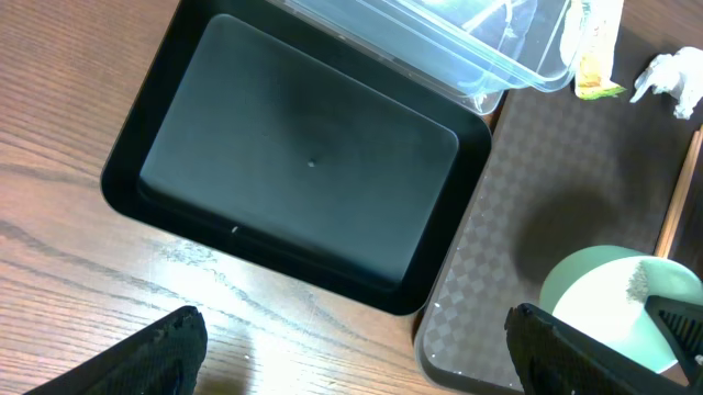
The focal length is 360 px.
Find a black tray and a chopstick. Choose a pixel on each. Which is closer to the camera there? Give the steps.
Black tray: at (293, 158), depth ≈ 31.5 cm
Chopstick: at (672, 218), depth ≈ 40.6 cm
Comparison: 31.5 < 40.6
Closer: black tray
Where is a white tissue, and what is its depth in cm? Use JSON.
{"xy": [672, 75], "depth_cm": 37.9}
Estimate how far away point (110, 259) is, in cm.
29.0
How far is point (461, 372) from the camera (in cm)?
36.5
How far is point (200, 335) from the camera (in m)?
0.10
